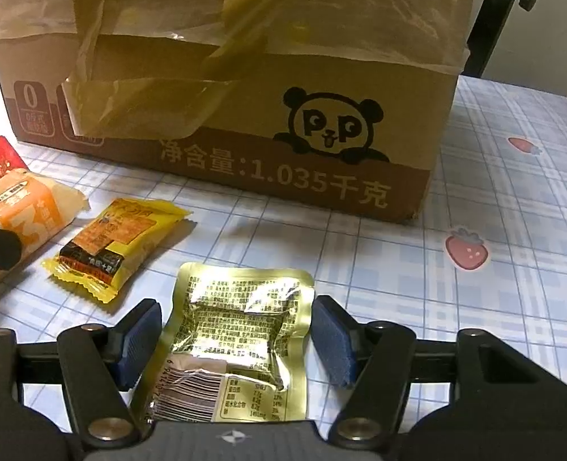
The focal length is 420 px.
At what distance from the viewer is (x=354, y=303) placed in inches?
7.06

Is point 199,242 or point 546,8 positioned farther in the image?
point 546,8

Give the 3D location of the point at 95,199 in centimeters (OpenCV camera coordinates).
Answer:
(-10.7, -1.7, 22.6)

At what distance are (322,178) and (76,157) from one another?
167 mm

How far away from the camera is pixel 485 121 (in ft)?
1.088

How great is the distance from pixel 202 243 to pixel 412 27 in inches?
5.43

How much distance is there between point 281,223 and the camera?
21.8 centimetres

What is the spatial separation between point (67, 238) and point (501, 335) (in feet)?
0.705

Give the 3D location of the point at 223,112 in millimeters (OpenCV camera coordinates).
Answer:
(-29, -59, 205)

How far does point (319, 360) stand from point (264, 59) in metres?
0.130

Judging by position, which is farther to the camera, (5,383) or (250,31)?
(250,31)

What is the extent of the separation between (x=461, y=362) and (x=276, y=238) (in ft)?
0.449

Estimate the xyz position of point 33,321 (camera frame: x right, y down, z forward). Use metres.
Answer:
(-0.107, 0.042, 0.158)

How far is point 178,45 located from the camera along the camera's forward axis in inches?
7.21

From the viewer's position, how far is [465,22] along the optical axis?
0.150 meters

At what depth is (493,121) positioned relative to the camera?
0.332m

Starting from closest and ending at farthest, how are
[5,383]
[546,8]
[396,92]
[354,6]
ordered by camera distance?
[5,383]
[354,6]
[396,92]
[546,8]

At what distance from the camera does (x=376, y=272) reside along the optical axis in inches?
7.63

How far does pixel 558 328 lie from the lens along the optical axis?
16.7 centimetres

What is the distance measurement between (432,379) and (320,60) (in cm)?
13.8

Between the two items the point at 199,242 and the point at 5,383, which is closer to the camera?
the point at 5,383

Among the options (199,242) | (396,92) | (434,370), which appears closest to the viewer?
(434,370)

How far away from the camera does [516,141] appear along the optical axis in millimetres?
306
